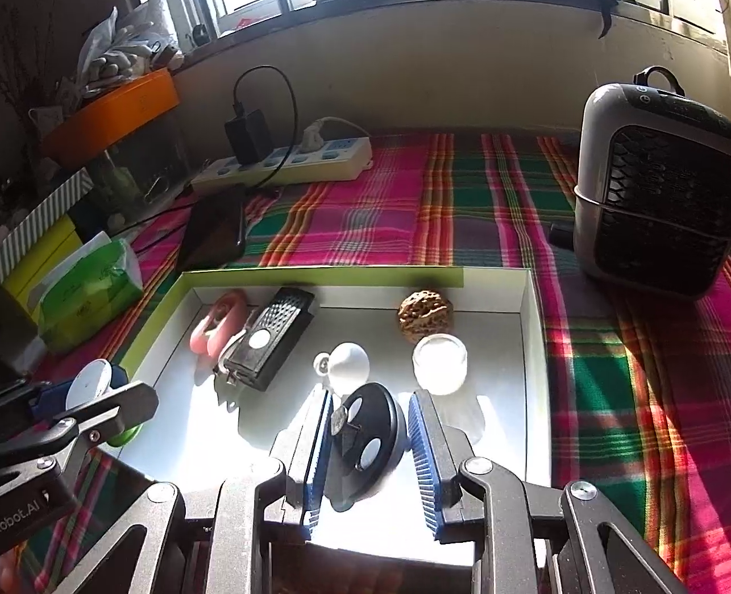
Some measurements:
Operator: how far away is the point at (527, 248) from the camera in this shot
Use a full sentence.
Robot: Looking through the camera, the point at (527, 248) is about 0.238 m away.
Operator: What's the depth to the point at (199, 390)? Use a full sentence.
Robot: Seen from the camera, the point at (199, 390) lies at a depth of 0.202 m.
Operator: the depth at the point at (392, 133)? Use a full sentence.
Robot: By my estimate, the point at (392, 133) is 0.467 m from the camera.
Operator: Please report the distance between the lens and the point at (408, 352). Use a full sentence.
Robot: From the viewpoint of this photo, the point at (408, 352) is 0.194 m away.
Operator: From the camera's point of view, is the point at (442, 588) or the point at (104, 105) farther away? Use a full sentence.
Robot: Of the point at (104, 105) and the point at (442, 588), the more distant from the viewpoint is the point at (104, 105).
